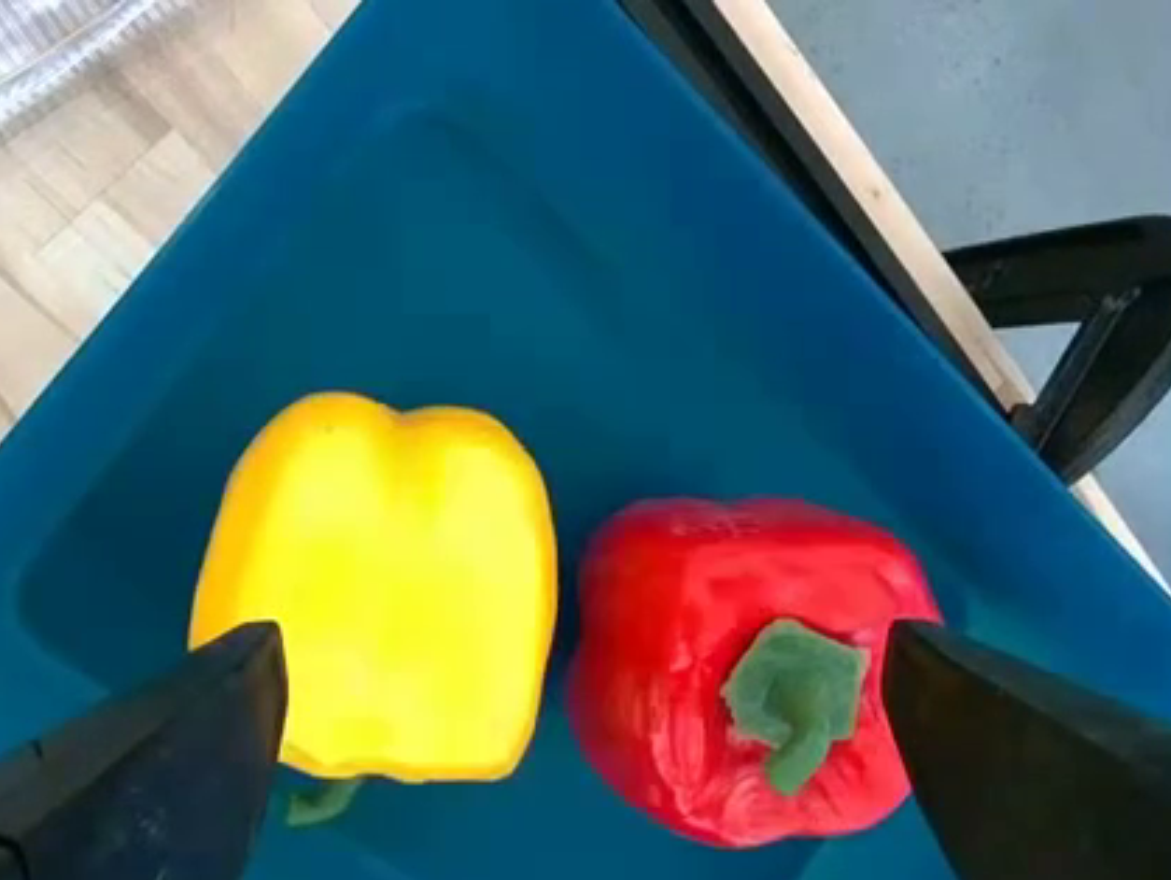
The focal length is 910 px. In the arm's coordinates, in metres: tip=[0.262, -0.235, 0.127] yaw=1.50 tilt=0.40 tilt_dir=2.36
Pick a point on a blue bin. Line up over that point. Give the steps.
Blue bin: at (494, 236)
Where the gripper would land: (478, 597)
Error right in the image: about 0.020 m
Error up in the image: about 0.081 m
Image right, in the arm's axes = (cos(yaw), sin(yaw)) = (cos(1.50), sin(1.50)) = (0.071, 0.997)
Image up, in the arm's axes = (-sin(yaw), cos(yaw)) = (-0.997, 0.071)
Move = error right * image right + error up * image up = 0.020 * (0.071, 0.997) + 0.081 * (-0.997, 0.071) = (-0.079, 0.026) m
Goal = tip + move = (0.262, -0.235) + (-0.079, 0.026) = (0.183, -0.209) m
Length of the move = sqrt((-0.079)^2 + 0.026^2) = 0.083 m
Already lined up (within 0.02 m)? 0.083 >= 0.02, so no
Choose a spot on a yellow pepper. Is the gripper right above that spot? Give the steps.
Yellow pepper: at (382, 536)
Where the gripper would land: (478, 597)
Error right in the image: about -0.018 m
Error up in the image: about 0.011 m
Image right, in the arm's axes = (cos(yaw), sin(yaw)) = (cos(1.50), sin(1.50)) = (0.071, 0.997)
Image up, in the arm's axes = (-sin(yaw), cos(yaw)) = (-0.997, 0.071)
Move = error right * image right + error up * image up = -0.018 * (0.071, 0.997) + 0.011 * (-0.997, 0.071) = (-0.012, -0.017) m
Goal = tip + move = (0.262, -0.235) + (-0.012, -0.017) = (0.250, -0.252) m
Length of the move = sqrt((-0.012)^2 + (-0.017)^2) = 0.021 m
Lined up (within 0.02 m)? 0.021 >= 0.02, so no
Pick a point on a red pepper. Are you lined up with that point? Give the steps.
Red pepper: at (743, 598)
Where the gripper would land: (478, 597)
Error right in the image: about 0.055 m
Error up in the image: about -0.004 m
Image right, in the arm's axes = (cos(yaw), sin(yaw)) = (cos(1.50), sin(1.50)) = (0.071, 0.997)
Image up, in the arm's axes = (-sin(yaw), cos(yaw)) = (-0.997, 0.071)
Move = error right * image right + error up * image up = 0.055 * (0.071, 0.997) + (-0.004) * (-0.997, 0.071) = (0.008, 0.055) m
Goal = tip + move = (0.262, -0.235) + (0.008, 0.055) = (0.270, -0.180) m
Length of the move = sqrt(0.008^2 + 0.055^2) = 0.056 m
Lined up (within 0.02 m)? 0.056 >= 0.02, so no
